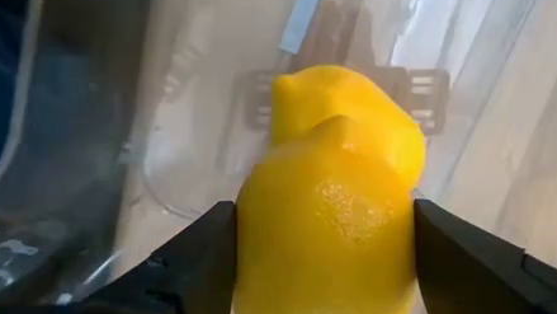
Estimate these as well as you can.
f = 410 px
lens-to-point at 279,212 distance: 3.9 inches
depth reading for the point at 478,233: 3.2 inches
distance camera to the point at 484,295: 2.8 inches
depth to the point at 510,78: 7.2 inches
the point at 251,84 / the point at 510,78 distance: 4.7 inches
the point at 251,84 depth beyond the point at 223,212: 4.2 inches
